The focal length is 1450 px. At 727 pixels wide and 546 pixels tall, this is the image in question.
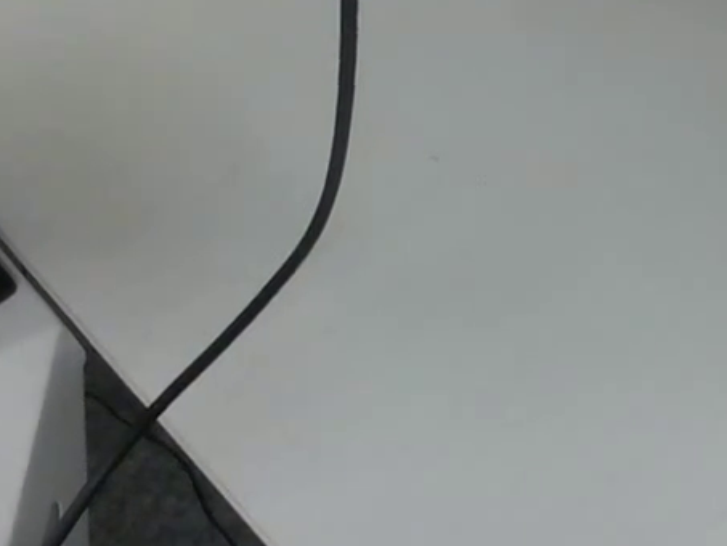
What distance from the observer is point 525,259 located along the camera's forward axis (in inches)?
21.69

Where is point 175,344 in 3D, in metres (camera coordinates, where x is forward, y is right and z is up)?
(0.572, -0.069, -0.027)

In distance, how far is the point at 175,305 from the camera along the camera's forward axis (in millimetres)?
583

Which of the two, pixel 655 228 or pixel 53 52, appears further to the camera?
pixel 53 52

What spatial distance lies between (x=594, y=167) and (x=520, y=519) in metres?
0.152

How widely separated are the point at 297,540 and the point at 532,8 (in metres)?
0.254

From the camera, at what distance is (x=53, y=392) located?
1.940 feet

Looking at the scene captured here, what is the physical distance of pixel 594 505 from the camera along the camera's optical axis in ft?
1.592

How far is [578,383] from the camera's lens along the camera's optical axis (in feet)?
1.688

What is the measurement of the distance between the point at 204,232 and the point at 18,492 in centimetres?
12.0

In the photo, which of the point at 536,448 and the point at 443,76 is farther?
the point at 443,76

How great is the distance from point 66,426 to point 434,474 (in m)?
0.164

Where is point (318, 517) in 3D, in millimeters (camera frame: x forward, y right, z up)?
(513, -15, -85)

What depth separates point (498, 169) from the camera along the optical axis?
1.903ft

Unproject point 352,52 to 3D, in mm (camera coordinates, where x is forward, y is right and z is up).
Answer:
(634, -4, 94)

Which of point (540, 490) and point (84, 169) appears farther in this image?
point (84, 169)

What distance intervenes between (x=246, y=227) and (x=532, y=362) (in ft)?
0.450

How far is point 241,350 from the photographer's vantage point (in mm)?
562

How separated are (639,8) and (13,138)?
10.66 inches

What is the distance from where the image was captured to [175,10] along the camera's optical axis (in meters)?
0.680

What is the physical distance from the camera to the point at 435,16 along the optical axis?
2.094 ft
